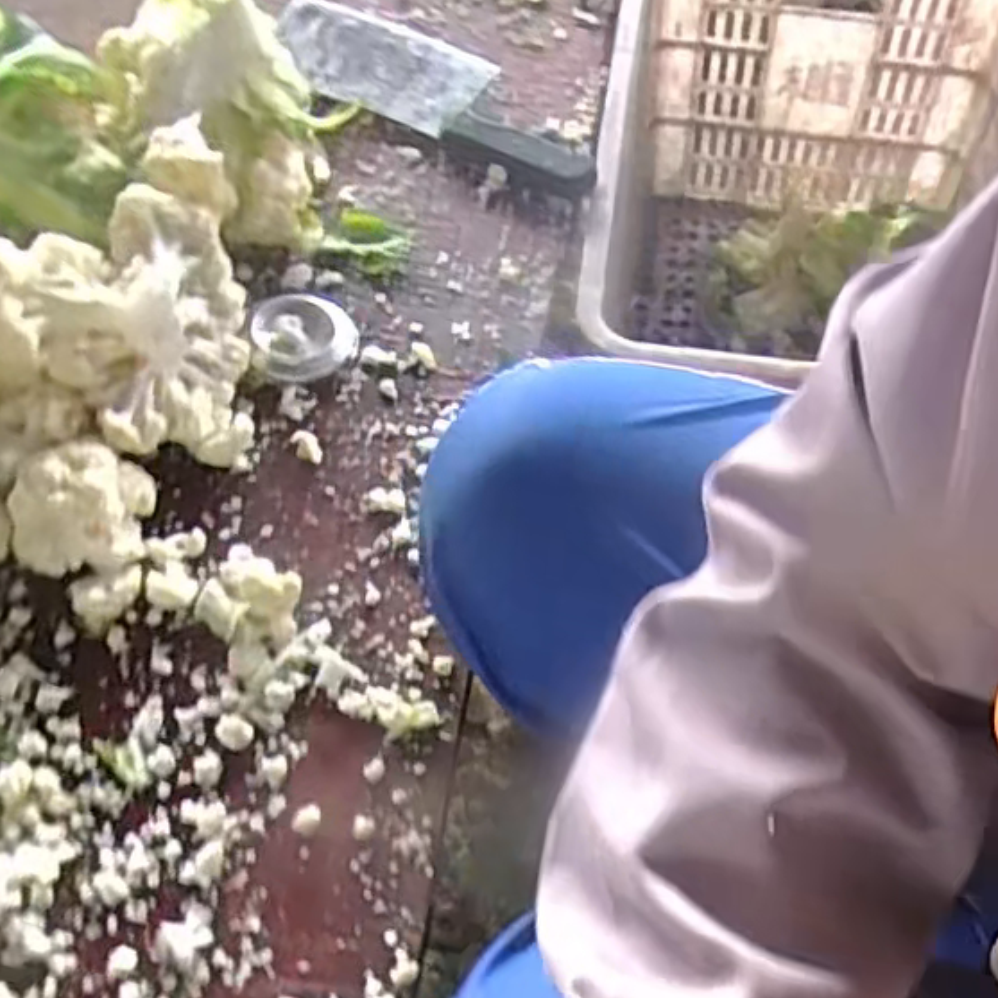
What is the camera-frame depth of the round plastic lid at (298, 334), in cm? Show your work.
Edge pixels: (250, 337), (359, 337)
Actual size across the line of sight ≈ 6.5 cm
Apparent size = 359 - 250 = 109 px
Focal length ≈ 990 px
Depth = focal length · actual size / apparent size = 990 · 6.5 / 109 = 59.0 cm
